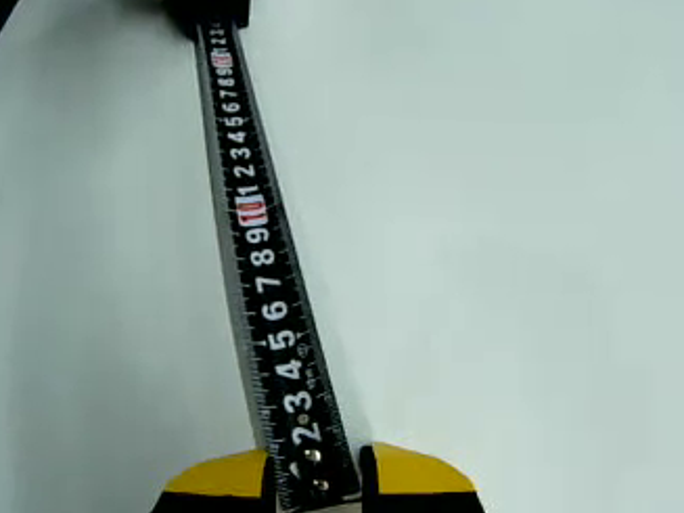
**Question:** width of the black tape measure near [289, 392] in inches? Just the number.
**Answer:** 1.0

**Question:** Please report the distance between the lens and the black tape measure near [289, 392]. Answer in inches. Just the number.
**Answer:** 5.0

